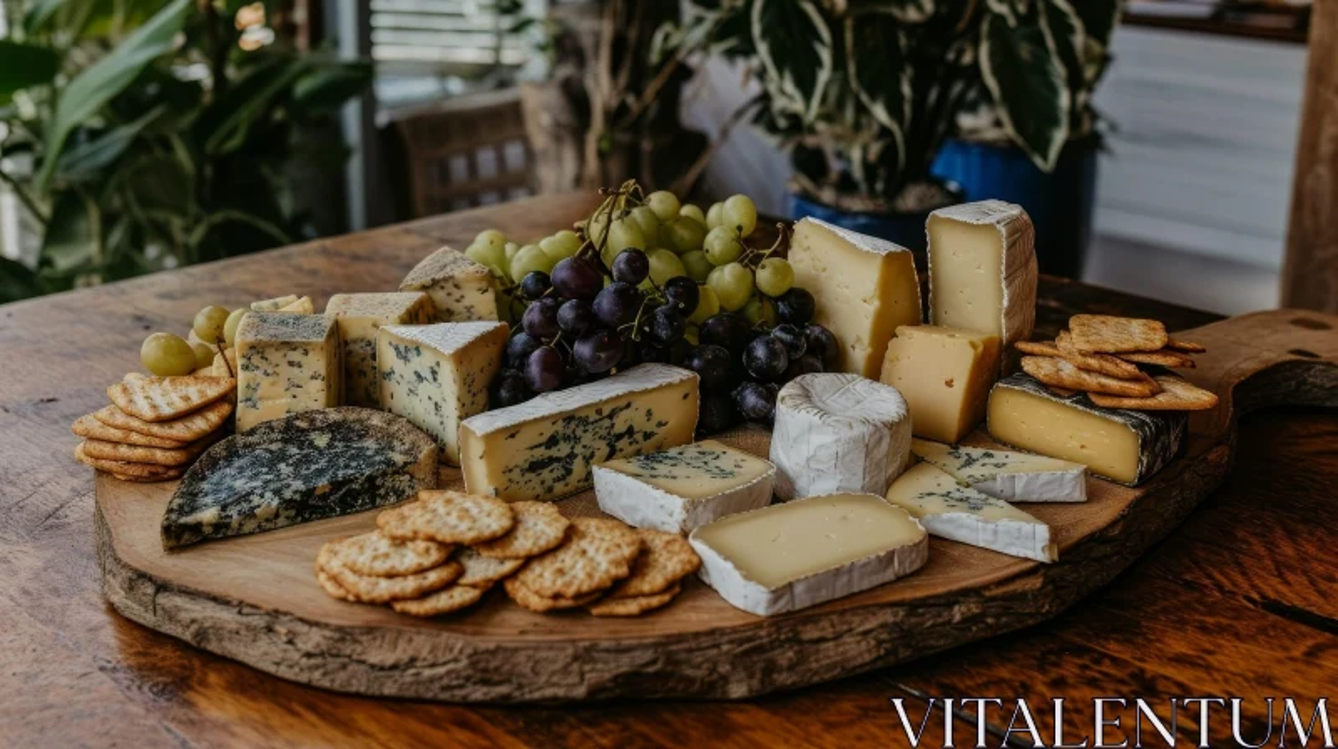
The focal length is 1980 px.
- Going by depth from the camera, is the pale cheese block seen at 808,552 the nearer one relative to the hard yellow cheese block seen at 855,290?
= Yes.
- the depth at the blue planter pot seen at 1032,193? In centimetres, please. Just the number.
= 167.4
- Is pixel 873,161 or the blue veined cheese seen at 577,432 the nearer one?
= blue veined cheese seen at 577,432
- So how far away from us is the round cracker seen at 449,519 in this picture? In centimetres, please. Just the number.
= 82.1
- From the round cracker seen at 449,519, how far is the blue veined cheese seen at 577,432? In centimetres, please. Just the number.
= 10.4
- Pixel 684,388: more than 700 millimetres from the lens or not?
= Yes.
